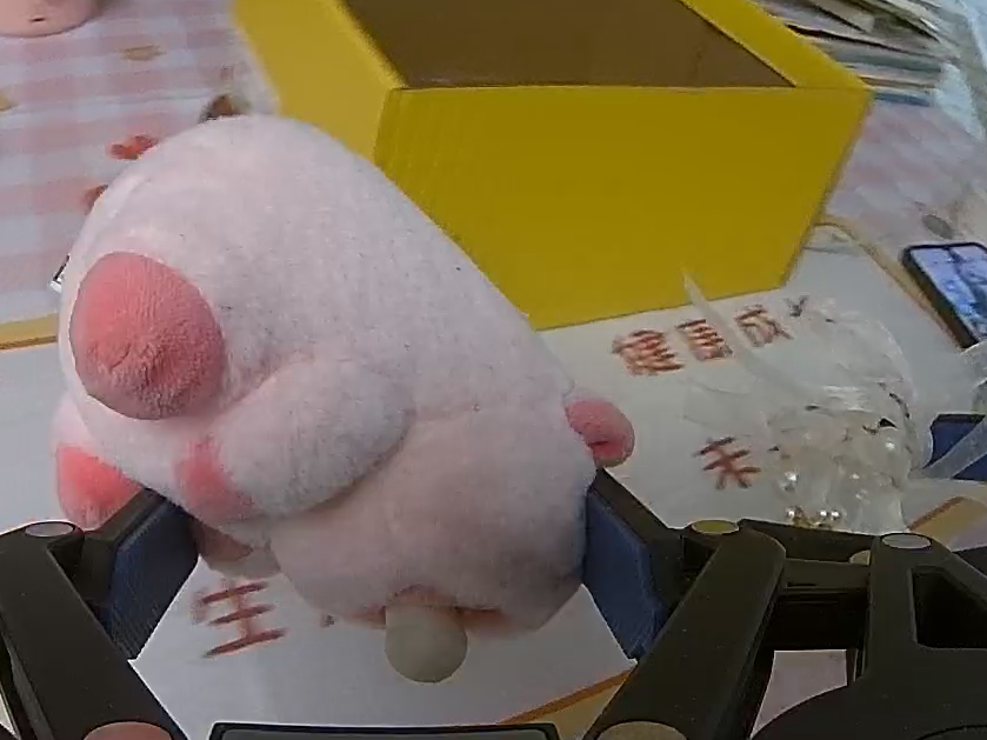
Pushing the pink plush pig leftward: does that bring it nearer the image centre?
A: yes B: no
B: no
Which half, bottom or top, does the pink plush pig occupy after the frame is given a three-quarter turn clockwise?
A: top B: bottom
B: bottom
